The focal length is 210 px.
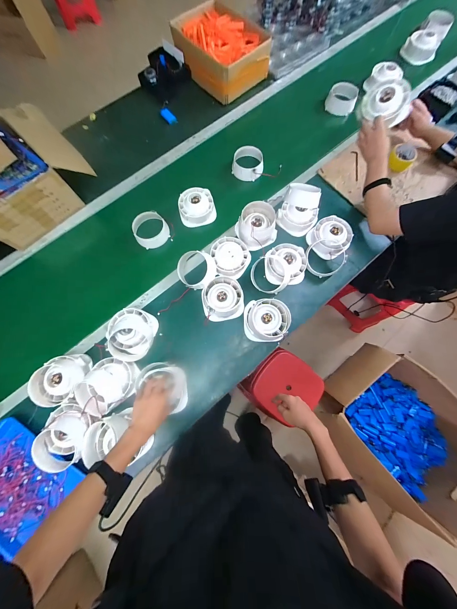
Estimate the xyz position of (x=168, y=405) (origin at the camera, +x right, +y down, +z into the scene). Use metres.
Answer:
(-0.160, 0.270, 0.572)

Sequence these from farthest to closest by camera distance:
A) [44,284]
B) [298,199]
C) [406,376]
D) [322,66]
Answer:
[406,376] → [322,66] → [44,284] → [298,199]

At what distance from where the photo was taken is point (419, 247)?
83.1cm

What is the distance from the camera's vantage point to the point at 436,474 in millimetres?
1021

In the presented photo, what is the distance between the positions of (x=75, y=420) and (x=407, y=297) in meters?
1.327

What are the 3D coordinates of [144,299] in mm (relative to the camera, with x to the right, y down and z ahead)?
(-291, -17, 739)

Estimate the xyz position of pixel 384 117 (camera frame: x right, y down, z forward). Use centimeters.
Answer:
(49.5, -59.5, 68.0)

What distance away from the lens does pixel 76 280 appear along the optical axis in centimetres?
94.2

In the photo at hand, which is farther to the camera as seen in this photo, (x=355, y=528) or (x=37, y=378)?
(x=37, y=378)

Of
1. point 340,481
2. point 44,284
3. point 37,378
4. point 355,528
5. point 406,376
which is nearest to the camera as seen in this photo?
point 355,528

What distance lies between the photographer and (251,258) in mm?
776

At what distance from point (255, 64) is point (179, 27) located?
363 mm

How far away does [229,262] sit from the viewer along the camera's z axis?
734 millimetres

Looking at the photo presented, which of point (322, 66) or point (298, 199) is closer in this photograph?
point (298, 199)

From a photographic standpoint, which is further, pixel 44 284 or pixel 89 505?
pixel 44 284

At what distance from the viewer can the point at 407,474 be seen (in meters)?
1.040

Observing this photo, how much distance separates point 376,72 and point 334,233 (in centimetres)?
83.6

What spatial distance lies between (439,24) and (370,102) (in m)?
0.821

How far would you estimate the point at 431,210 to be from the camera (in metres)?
0.768

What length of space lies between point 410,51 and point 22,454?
2139 millimetres

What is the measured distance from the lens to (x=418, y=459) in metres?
1.066

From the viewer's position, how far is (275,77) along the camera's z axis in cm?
96.3

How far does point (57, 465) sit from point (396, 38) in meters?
2.208
